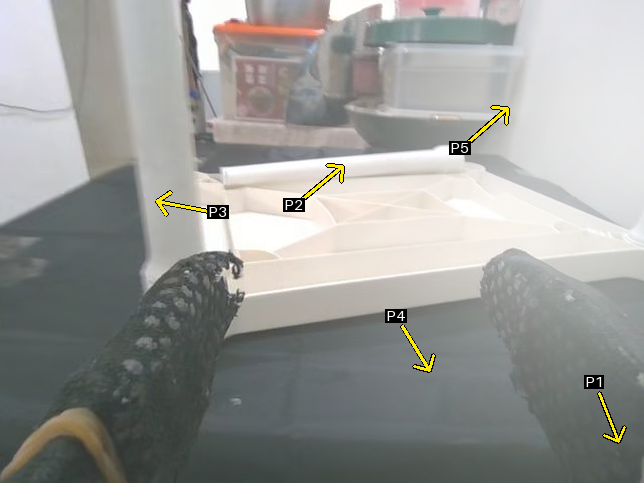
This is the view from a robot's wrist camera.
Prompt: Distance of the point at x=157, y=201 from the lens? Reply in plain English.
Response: 26.3 centimetres, roughly.

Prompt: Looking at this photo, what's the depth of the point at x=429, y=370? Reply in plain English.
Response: Estimated at 29.7 centimetres.

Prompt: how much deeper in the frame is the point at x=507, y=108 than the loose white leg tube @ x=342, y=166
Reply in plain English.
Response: Around 29.8 centimetres, I think.

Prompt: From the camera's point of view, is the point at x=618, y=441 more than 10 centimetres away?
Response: no

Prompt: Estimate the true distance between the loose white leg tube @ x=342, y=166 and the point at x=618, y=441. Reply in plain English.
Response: The distance is about 56.3 centimetres.

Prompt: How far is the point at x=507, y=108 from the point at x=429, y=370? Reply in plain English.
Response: Around 78.9 centimetres.

